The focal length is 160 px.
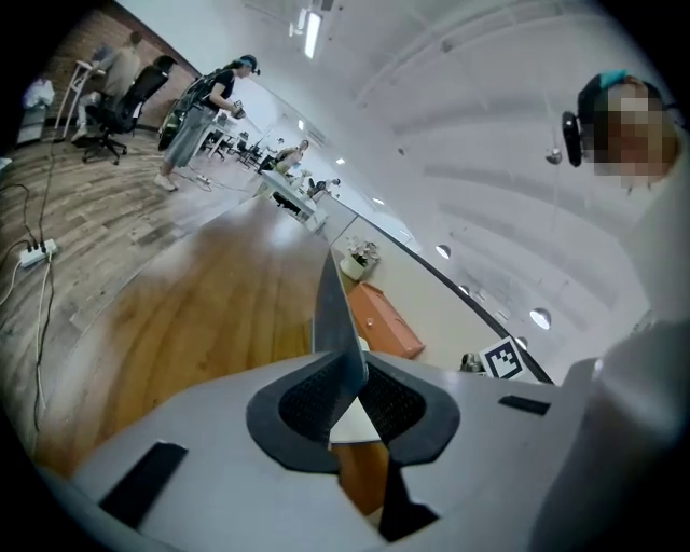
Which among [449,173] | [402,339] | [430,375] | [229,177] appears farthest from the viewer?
[449,173]

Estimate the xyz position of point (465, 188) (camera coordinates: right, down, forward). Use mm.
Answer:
(2822, -2026, 3177)

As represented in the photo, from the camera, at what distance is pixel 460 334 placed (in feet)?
1.24

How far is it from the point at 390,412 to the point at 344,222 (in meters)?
1.33

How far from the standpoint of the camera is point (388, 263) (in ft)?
2.36

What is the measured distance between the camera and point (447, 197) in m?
3.95

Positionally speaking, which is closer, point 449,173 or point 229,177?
point 229,177

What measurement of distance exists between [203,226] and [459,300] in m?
0.66

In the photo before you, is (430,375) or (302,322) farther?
(302,322)

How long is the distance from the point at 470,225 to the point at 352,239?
492.8 centimetres

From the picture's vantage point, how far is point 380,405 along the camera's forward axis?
0.262ft

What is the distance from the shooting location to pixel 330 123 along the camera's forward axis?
321.0 centimetres

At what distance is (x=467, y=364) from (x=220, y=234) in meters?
0.53

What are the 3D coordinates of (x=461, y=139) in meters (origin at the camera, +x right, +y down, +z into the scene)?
(2.189, -2.555, 2.222)

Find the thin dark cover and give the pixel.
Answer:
(336, 314)

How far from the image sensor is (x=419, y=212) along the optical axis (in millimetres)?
4687

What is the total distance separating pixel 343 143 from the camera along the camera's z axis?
3.51 metres

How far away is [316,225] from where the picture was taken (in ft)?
4.26
